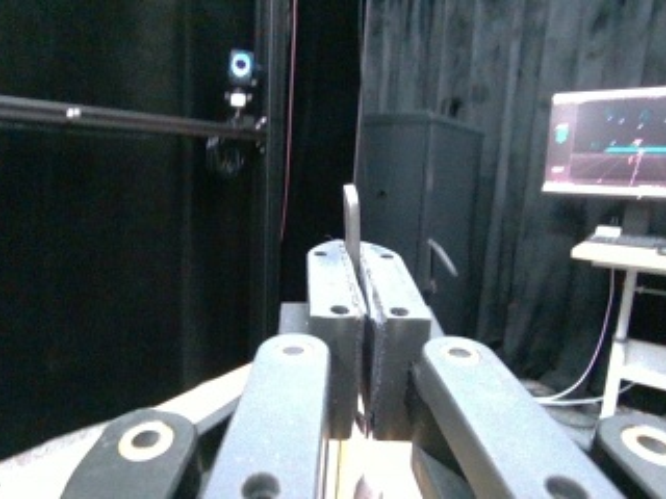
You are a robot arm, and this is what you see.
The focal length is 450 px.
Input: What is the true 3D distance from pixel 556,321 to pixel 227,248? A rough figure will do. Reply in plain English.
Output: A straight line from pixel 556,321 to pixel 227,248 would be 5 ft long.
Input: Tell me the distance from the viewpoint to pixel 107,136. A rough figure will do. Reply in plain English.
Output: In this image, the depth of pixel 107,136 is roughly 4 ft.
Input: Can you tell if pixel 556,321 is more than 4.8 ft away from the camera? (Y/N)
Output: Y.
